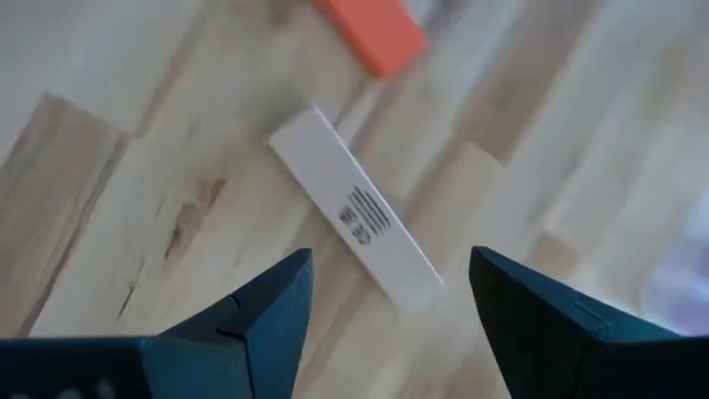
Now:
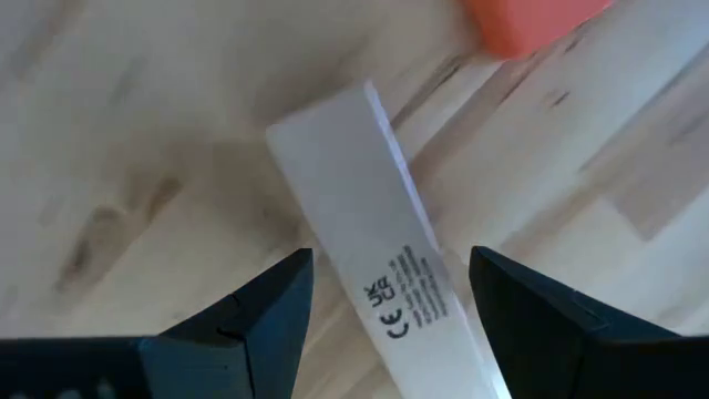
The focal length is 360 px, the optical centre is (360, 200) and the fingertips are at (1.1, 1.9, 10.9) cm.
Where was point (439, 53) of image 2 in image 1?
[348, 80]
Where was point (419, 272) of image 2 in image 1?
[366, 200]
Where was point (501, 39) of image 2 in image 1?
[376, 69]
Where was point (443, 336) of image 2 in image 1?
[394, 242]
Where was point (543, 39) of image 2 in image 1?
[397, 65]
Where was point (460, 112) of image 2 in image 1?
[371, 113]
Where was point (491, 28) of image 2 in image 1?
[370, 64]
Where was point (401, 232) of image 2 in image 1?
[350, 178]
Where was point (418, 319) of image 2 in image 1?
[374, 231]
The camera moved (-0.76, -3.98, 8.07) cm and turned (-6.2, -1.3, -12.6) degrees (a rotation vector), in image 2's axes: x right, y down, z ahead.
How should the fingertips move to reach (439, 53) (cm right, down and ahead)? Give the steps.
Same point in image 1: (348, 80)
Lens distortion: small
Without the rotation = (348, 80) rotated by (6.2, 1.3, 12.6) degrees = (388, 36)
Shift in x = 388 - 439 = -51 px
Pixels from centre = 388 - 360 = 28 px
Depth = (focal length · move right - pixels from centre · move ahead) / shift = (360 · (-0.76) - 28 · 8.07) / (-51) = (-273.6 - 225.96) / (-51) = -499.56 / (-51) = 9.8 cm
Right of the camera = (x - centre x) · depth / focal length = (439 - 360) · 9.8 / 360 = 2.2 cm
Down from the camera = (y - centre y) · depth / focal length = (53 - 200) · 9.8 / 360 = -4.0 cm
Offset = (right, down, depth) - fingertips = (2.2, -4.0, 9.8) - (1.1, 1.9, 10.9) = (1.1, -5.9, -1.1) cm
Is that point where the fingertips would close? no
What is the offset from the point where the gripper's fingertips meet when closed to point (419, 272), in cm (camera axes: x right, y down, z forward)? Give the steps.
Same point in image 1: (366, 200)
Lens distortion: small
Without the rotation = (366, 200) rotated by (6.2, 1.3, 12.6) degrees = (378, 163)
Shift in y = 163 - 272 = -109 px
Pixels from centre = 163 - 200 = -37 px
Depth = (focal length · move down - pixels from centre · move ahead) / shift = (360 · (-3.98) - (-37) · 8.07) / (-109) = (-1432.8 - (-298.59)) / (-109) = -1134.21 / (-109) = 10.4 cm
Right of the camera = (x - centre x) · depth / focal length = (419 - 360) · 10.4 / 360 = 1.7 cm
Down from the camera = (y - centre y) · depth / focal length = (272 - 200) · 10.4 / 360 = 2.1 cm
Offset = (right, down, depth) - fingertips = (1.7, 2.1, 10.4) - (1.1, 1.9, 10.9) = (0.6, 0.2, -0.5) cm
Is that point where the fingertips would close? yes
